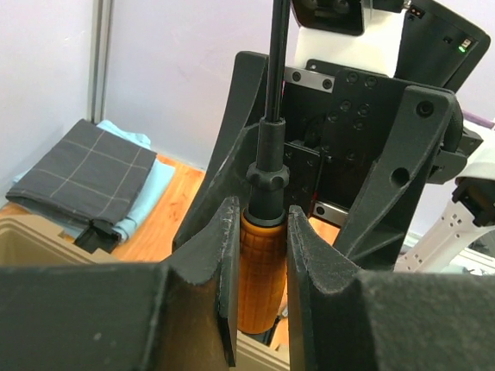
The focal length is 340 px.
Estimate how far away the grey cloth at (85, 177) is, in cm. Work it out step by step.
Actual size ≈ 19.1 cm
Edge pixels: (42, 158), (134, 200)
Size in pixels = √((134 − 42)² + (200 − 158)²) = 101 px
Distance from the camera = focal length × actual size ÷ size in pixels = 340 × 19.1 ÷ 101 = 64.3 cm
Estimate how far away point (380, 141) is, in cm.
17.9
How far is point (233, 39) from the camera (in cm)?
73.3
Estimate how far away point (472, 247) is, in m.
1.026
